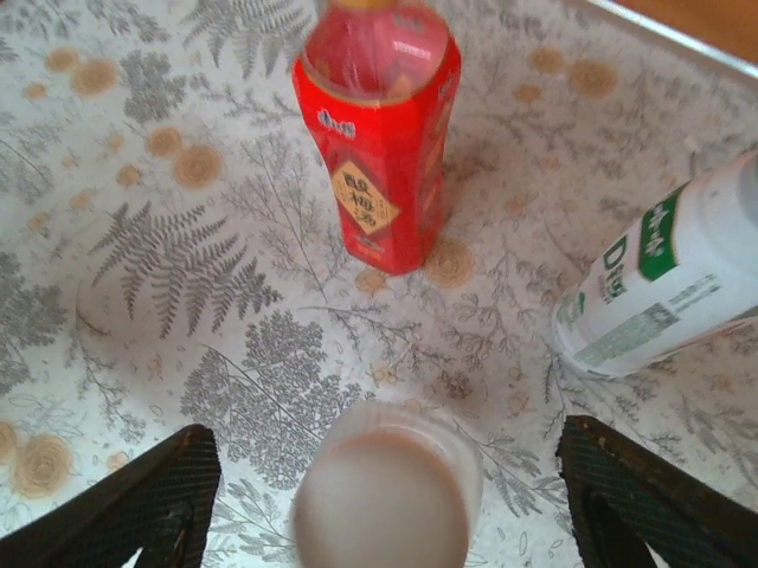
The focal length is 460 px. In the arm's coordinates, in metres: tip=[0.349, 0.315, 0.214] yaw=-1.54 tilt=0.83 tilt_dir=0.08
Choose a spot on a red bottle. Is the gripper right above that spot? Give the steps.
Red bottle: pixel (379, 155)
Where the gripper would land: (408, 456)
Error right in the image: about -0.005 m
Error up in the image: about 0.115 m
Image right, in the arm's axes = (cos(yaw), sin(yaw)) = (cos(-1.54), sin(-1.54)) = (0.031, -1.000)
Image up, in the arm's axes = (-sin(yaw), cos(yaw)) = (1.000, 0.031)
Move = error right * image right + error up * image up = -0.005 * (0.031, -1.000) + 0.115 * (1.000, 0.031) = (0.115, 0.009) m
New position = tip + move = (0.349, 0.315) + (0.115, 0.009) = (0.464, 0.324) m
Length of the move = sqrt(0.115^2 + 0.009^2) = 0.115 m
Lined up (within 0.02 m)? 0.115 >= 0.02, so no
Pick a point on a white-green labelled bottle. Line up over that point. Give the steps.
White-green labelled bottle: pixel (657, 285)
Where the gripper would land: (408, 456)
Error right in the image: about 0.105 m
Error up in the image: about 0.061 m
Image right, in the arm's axes = (cos(yaw), sin(yaw)) = (cos(-1.54), sin(-1.54)) = (0.031, -1.000)
Image up, in the arm's axes = (-sin(yaw), cos(yaw)) = (1.000, 0.031)
Move = error right * image right + error up * image up = 0.105 * (0.031, -1.000) + 0.061 * (1.000, 0.031) = (0.064, -0.103) m
New position = tip + move = (0.349, 0.315) + (0.064, -0.103) = (0.413, 0.212) m
Length of the move = sqrt(0.064^2 + (-0.103)^2) = 0.121 m
Lined up before the move (within 0.02 m)? 0.121 >= 0.02, so no
